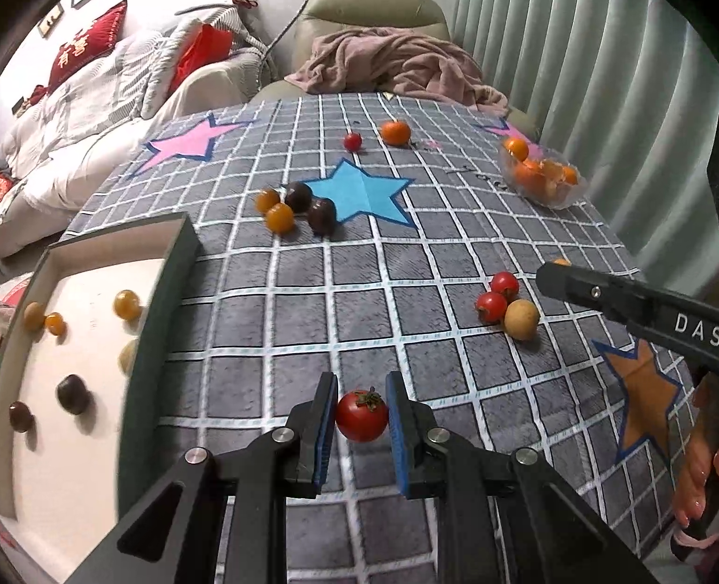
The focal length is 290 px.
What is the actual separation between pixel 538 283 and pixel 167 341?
0.226 m

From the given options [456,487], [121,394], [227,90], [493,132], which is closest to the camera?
[456,487]

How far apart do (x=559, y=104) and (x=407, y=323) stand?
985mm

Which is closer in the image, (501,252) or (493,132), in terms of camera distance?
(501,252)

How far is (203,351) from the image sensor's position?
0.156 m

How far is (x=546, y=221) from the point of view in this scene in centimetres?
26.9

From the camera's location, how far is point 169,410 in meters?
0.130

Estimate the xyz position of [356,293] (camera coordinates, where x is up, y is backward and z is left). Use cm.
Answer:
(-0.1, -19.0, 0.2)

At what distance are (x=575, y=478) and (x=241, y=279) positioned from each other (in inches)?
10.33

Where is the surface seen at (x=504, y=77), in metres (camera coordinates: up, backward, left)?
(0.932, -0.863, -0.612)

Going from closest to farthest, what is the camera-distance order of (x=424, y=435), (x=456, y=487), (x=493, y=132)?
1. (x=456, y=487)
2. (x=424, y=435)
3. (x=493, y=132)

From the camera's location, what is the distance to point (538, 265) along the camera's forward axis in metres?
0.221

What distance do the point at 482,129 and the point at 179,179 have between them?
499 millimetres

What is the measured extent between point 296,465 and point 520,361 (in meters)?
0.157

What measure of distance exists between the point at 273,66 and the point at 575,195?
1474 millimetres

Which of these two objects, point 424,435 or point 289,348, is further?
point 289,348

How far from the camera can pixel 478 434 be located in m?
0.135

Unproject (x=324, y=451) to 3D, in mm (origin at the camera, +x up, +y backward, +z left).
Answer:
(-47, -76, 11)

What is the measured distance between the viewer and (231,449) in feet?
0.404

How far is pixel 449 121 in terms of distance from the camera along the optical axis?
1.440 ft

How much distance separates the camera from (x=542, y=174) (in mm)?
261

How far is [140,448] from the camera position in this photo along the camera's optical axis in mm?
99

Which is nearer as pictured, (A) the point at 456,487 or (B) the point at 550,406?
(A) the point at 456,487
